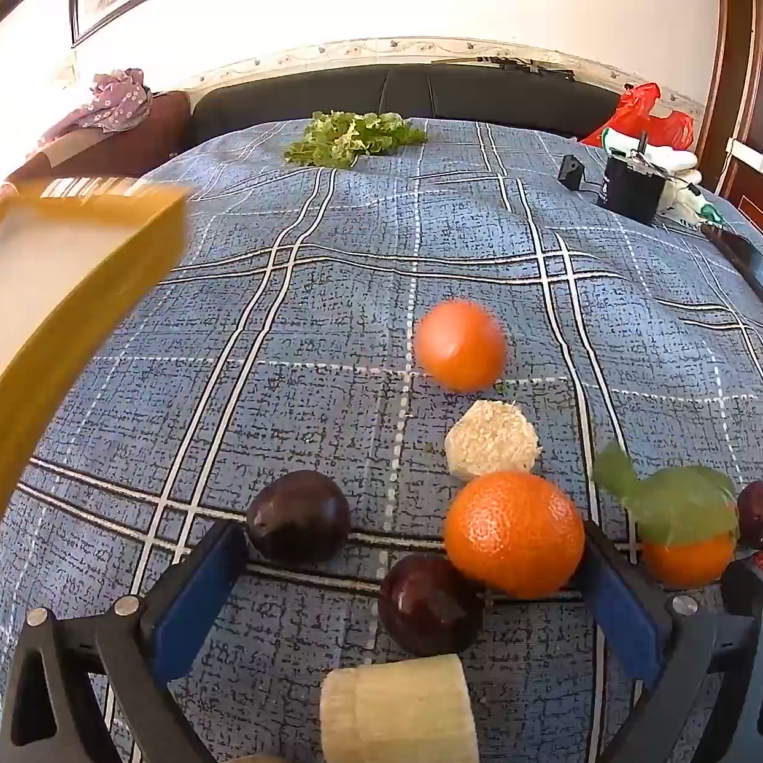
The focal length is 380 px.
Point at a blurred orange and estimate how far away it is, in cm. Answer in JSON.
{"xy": [461, 344], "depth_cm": 12.9}
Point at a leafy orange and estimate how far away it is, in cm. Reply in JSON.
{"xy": [688, 556], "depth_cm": 8.3}
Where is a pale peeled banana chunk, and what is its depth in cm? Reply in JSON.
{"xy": [402, 722], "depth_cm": 5.5}
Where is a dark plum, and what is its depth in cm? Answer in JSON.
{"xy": [430, 605], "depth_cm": 8.0}
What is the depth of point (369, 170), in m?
0.301
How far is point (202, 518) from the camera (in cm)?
11.3
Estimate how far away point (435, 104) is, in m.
0.975
